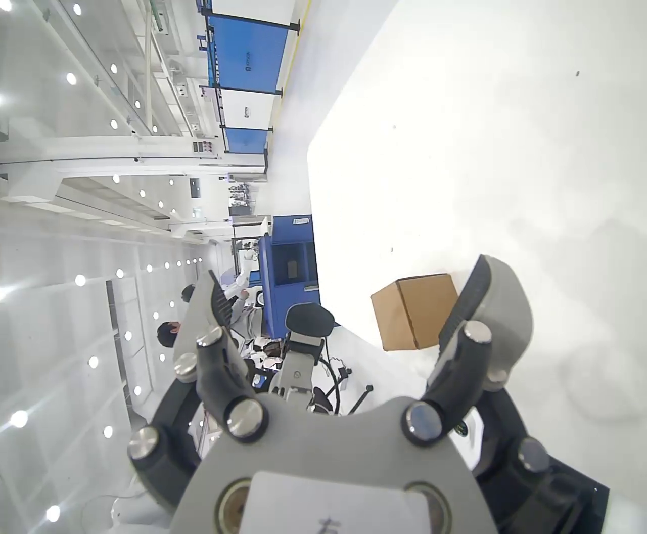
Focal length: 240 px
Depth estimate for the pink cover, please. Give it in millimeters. no pink cover in this image
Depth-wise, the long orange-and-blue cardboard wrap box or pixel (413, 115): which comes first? not found
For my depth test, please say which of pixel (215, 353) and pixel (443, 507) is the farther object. pixel (215, 353)
